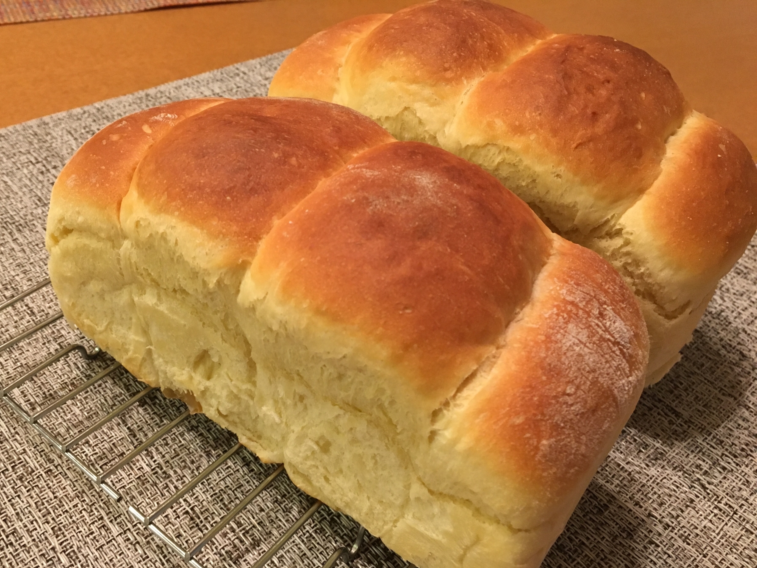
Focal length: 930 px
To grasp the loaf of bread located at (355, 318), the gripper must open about 10.8cm.
